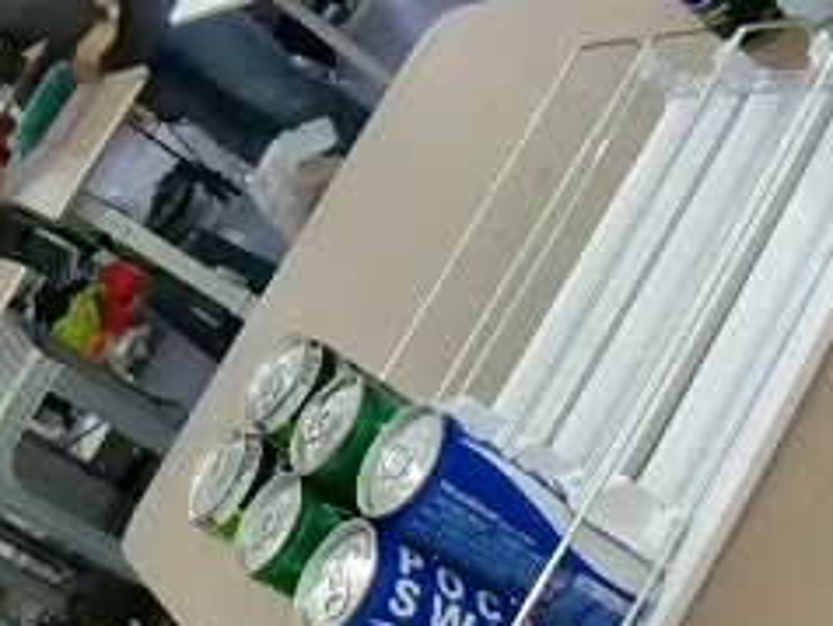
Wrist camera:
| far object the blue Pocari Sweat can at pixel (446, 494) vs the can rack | the can rack |
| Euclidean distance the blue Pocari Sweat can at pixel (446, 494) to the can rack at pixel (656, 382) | 18.1cm |
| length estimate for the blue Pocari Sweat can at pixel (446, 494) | 12.8cm |
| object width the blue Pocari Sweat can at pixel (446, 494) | 4.8cm |
